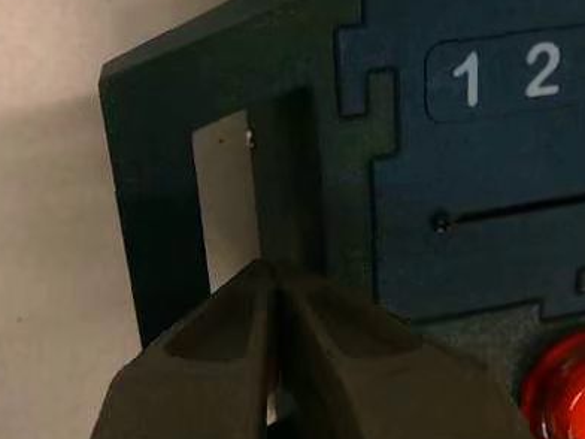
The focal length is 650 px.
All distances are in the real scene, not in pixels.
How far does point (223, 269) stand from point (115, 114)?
0.355 feet

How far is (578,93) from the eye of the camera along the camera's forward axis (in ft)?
0.488

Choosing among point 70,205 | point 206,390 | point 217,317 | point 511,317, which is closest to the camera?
point 206,390

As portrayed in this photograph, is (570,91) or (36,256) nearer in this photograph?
(570,91)

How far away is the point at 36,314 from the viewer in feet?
0.726

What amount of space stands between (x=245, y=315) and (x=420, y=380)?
3.2 cm

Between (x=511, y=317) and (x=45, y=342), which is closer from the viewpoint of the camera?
(x=511, y=317)

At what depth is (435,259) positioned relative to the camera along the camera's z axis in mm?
155

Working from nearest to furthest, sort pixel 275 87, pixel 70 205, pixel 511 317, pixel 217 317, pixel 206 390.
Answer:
pixel 206 390 → pixel 217 317 → pixel 275 87 → pixel 511 317 → pixel 70 205

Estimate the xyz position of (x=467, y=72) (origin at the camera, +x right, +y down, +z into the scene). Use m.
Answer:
(0.037, -0.032, 0.141)

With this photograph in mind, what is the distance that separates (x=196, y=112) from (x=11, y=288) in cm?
12.4

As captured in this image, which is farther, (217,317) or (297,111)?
(297,111)

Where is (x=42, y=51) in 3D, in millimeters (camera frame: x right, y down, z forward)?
(-78, -53, 193)

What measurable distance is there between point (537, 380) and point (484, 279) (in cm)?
3.3

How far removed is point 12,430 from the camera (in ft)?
0.766

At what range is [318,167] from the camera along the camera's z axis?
5.58 inches

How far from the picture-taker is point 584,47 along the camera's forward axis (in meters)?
0.145

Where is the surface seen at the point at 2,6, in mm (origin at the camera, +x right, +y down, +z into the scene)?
(-89, -65, 185)

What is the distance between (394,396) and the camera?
8.2 centimetres

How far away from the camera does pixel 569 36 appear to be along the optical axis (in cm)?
14.3

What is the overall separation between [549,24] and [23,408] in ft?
0.687

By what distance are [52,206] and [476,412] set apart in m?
0.168

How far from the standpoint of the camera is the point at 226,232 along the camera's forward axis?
22.2 centimetres
